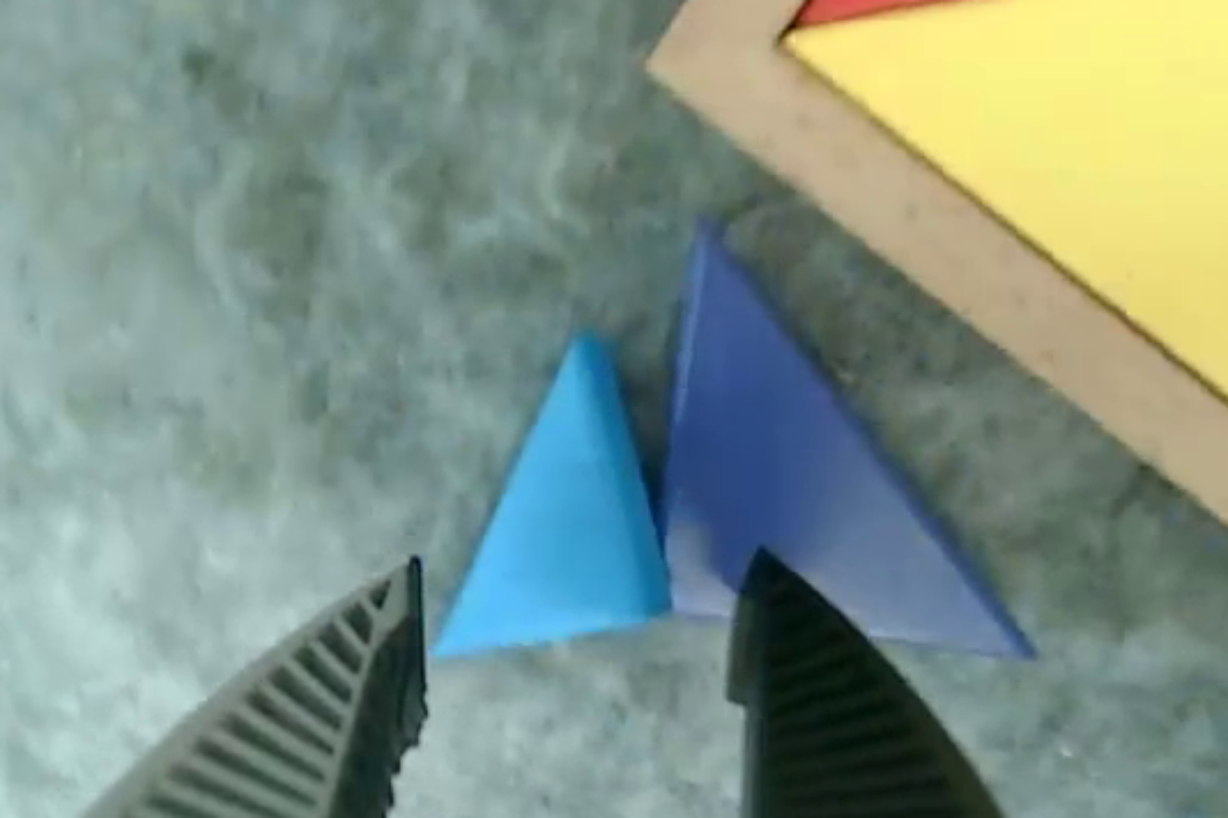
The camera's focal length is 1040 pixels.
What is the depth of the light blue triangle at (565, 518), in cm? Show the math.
Physical span ≈ 2.2 cm
Endpoints: (504, 490), (663, 562)
Apparent span = sqrt((663 - 504)^2 + (562 - 490)^2) = 175 px
Distance from the camera = focal length * physical span / apparent span = 1040 * 2.2 / 175 = 13.1 cm
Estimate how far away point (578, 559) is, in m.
0.130
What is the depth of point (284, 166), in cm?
12.6
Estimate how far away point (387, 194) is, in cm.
12.6
